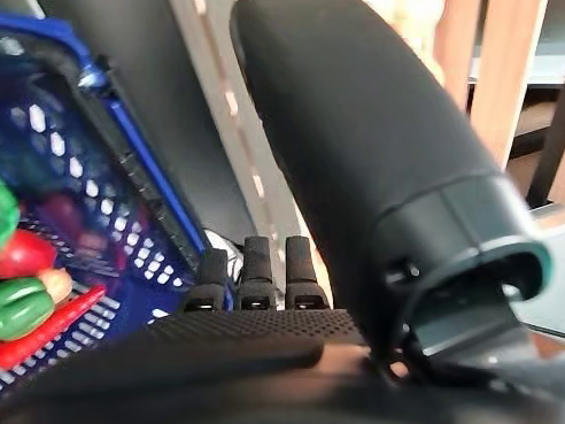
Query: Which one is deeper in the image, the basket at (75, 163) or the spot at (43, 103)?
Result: I'd go with the basket at (75, 163).
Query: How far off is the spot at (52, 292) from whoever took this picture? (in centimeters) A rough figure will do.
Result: The spot at (52, 292) sits about 49 centimeters away.
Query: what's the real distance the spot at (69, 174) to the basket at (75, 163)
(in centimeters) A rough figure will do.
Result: Around 3 centimeters.
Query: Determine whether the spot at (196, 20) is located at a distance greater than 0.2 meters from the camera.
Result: Yes.
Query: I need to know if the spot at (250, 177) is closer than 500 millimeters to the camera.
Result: Yes.
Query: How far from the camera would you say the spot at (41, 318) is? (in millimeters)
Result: Estimated at 465 millimeters.
